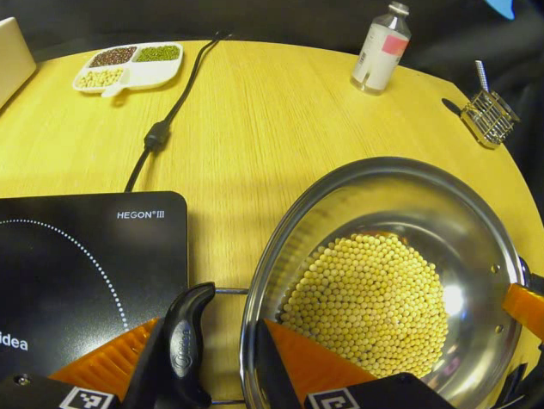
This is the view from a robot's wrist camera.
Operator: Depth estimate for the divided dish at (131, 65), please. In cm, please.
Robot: 31.9 cm
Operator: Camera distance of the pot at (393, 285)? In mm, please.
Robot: 209 mm
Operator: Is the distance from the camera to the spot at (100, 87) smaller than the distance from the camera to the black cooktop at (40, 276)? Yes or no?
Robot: No
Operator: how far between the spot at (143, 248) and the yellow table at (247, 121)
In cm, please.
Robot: 20.8 cm
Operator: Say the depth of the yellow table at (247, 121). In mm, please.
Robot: 301 mm
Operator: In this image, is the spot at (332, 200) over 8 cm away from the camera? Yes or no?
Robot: Yes
